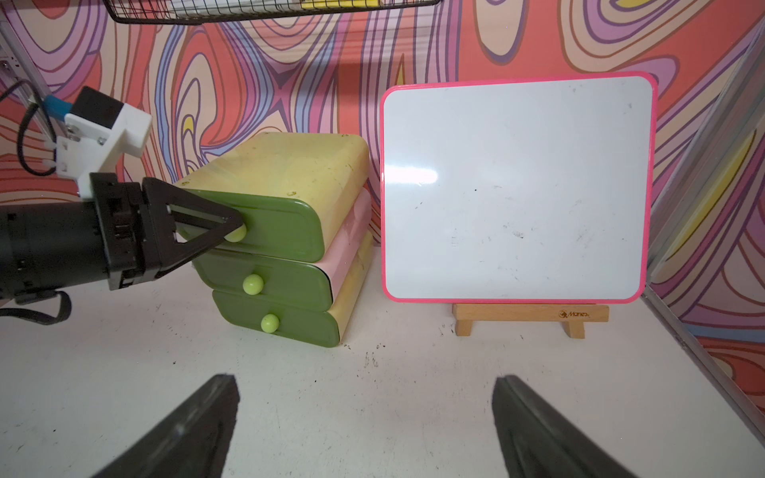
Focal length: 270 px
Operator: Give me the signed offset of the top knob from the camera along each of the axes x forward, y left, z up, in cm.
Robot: (28.7, 14.1, 0.5)
